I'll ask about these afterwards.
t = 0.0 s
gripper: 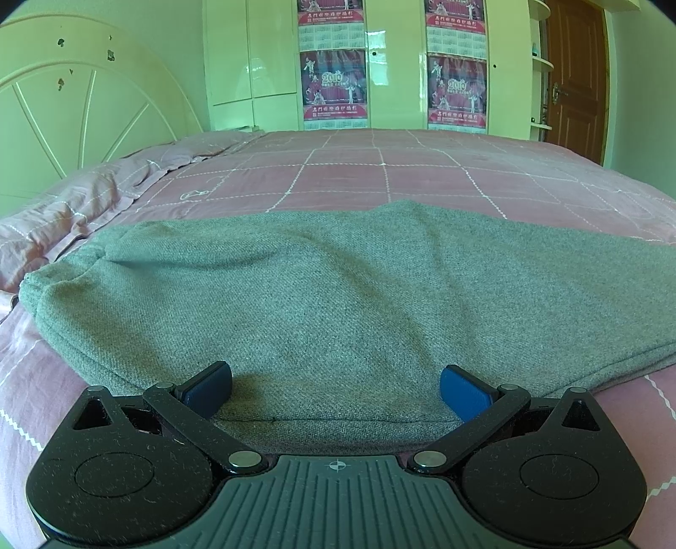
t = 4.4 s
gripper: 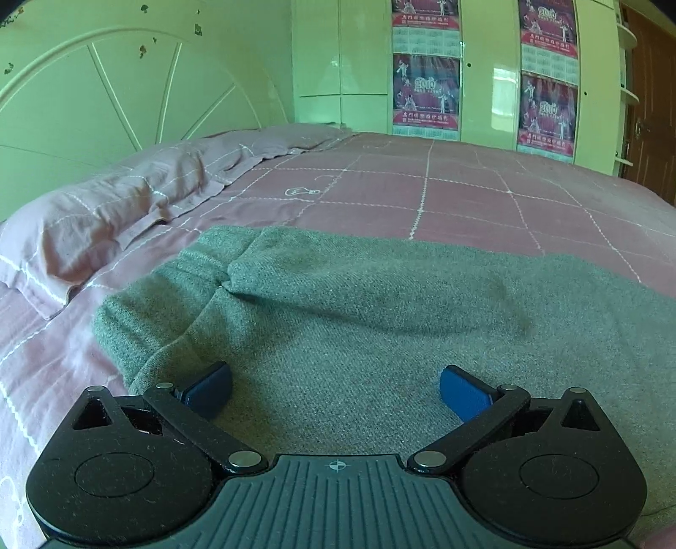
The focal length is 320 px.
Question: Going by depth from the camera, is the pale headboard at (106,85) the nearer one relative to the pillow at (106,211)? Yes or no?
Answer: no

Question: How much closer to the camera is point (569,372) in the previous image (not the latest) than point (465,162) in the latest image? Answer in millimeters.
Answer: 546mm

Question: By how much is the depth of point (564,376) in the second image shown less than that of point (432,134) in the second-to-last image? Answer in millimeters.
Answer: 925mm

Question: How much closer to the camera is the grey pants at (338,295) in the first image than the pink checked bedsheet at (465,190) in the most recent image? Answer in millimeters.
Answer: 266mm

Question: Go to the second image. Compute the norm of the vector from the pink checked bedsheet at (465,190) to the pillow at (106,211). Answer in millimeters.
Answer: 541mm

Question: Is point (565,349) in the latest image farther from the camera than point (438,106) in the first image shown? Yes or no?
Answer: no

